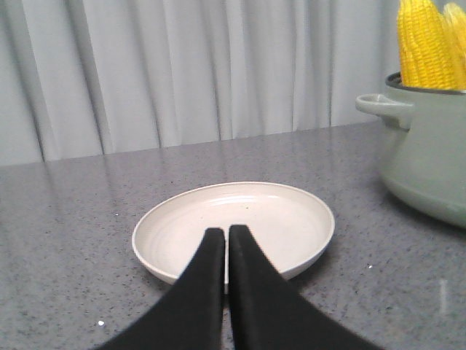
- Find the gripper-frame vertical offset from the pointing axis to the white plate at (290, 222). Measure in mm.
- It's 132mm down.
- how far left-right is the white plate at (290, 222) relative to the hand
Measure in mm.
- I'd say 74mm right.
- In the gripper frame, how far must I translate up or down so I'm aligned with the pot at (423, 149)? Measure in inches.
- You'd move 1.7in down.
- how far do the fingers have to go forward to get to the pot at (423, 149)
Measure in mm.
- Approximately 217mm.
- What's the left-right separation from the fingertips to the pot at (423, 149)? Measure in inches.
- Just about 7.5in right.
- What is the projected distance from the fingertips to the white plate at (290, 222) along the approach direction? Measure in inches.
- About 9.2in.
